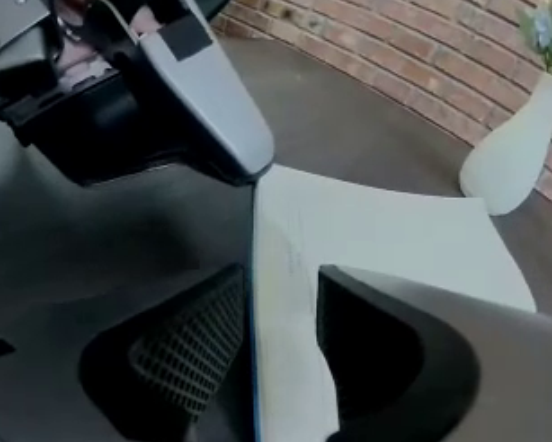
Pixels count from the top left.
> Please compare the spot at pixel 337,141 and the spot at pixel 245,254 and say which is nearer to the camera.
the spot at pixel 245,254
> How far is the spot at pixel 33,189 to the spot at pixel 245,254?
~15.2 cm
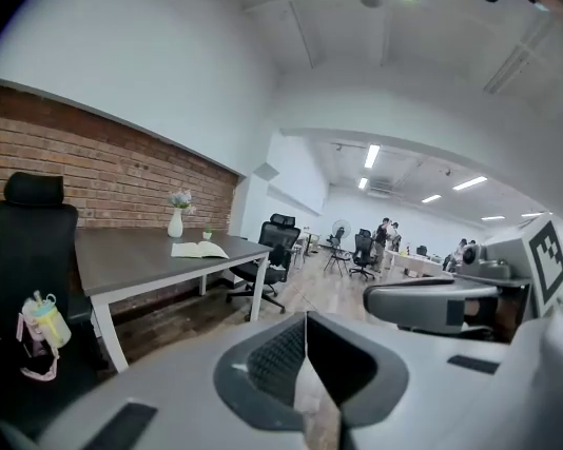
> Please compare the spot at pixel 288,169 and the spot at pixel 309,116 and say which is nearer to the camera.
the spot at pixel 309,116
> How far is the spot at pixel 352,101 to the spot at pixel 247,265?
~222.3 cm
